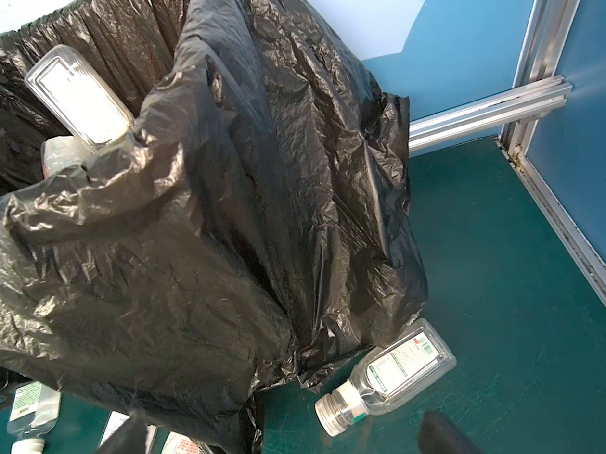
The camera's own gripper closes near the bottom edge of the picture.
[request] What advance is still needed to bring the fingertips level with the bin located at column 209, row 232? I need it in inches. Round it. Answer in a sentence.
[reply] Along the tool axis, the bin located at column 209, row 232 sits beyond the tool tip by 4 in.
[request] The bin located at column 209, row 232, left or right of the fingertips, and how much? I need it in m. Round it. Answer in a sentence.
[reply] Measured left/right from the fingertips, the bin located at column 209, row 232 sits 0.03 m left.
